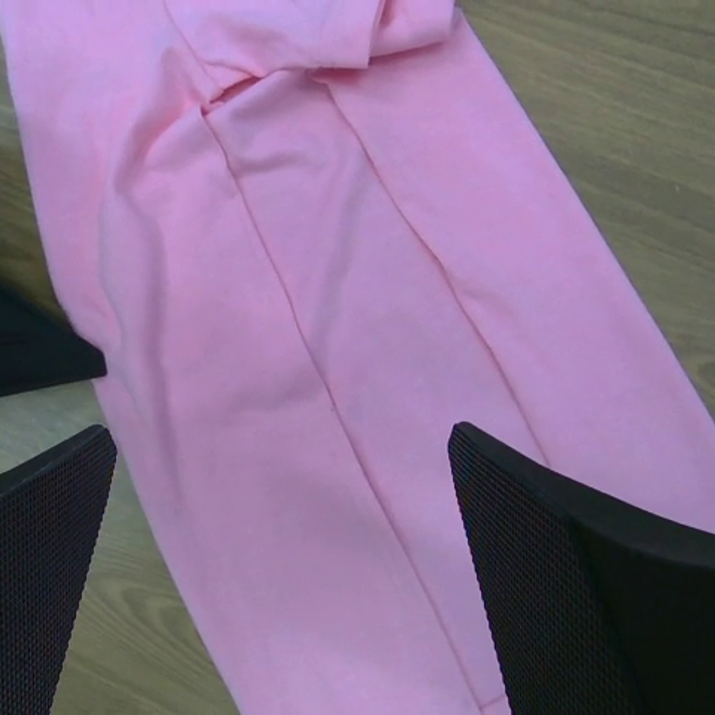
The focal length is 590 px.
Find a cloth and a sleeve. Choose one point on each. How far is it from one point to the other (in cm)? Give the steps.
Cloth: pixel (323, 252), depth ≈ 28.5 cm
Sleeve: pixel (242, 40), depth ≈ 28.8 cm
Offset in the image plane ≈ 11.3 cm
Depth offset = 28.8 − 28.5 = 0.3 cm
Distance = √(offset in the image plane² + depth offset²) = √(11.3² + 0.3²) = 11.3 cm
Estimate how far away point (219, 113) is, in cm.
28.8
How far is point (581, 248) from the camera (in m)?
0.28
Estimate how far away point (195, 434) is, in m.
0.29
